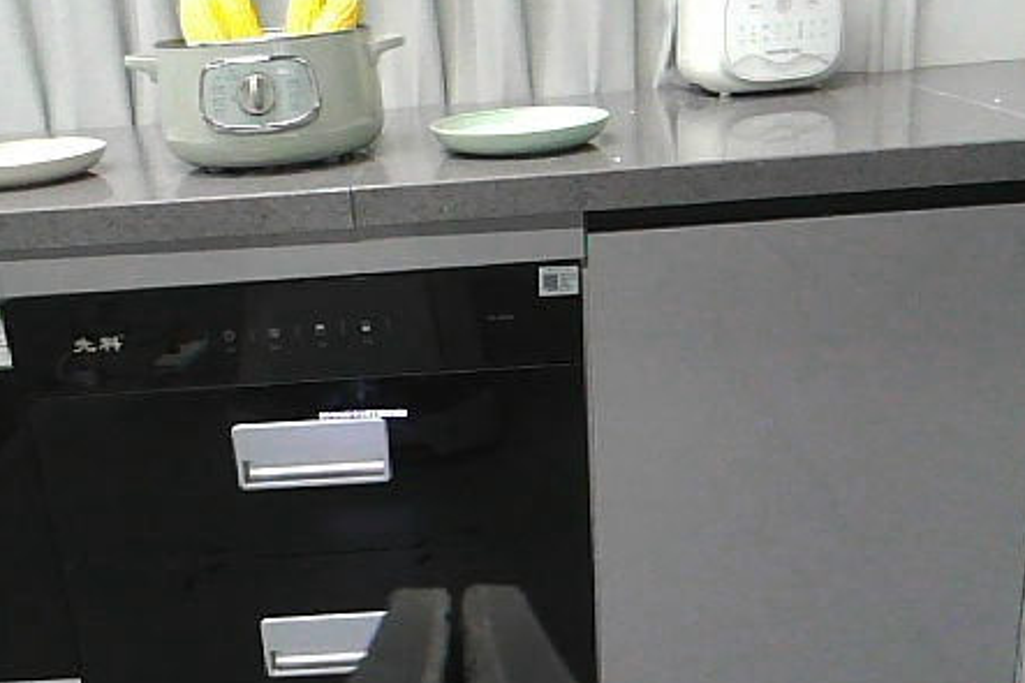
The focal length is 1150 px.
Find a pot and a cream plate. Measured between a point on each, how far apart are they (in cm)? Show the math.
Pot: pixel (276, 98), depth ≈ 115.8 cm
Cream plate: pixel (28, 172), depth ≈ 122.1 cm
Offset in the image plane ≈ 27.9 cm
Depth offset = 122.1 − 115.8 = 6.3 cm
Straight-line distance = √(offset in the image plane² + depth offset²) = √(27.9² + 6.3²) = 28.6 cm
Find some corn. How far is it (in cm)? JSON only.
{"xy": [343, 10], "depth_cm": 127.7}
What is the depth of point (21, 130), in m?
1.736
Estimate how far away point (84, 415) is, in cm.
120.6
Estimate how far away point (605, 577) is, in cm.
126.3
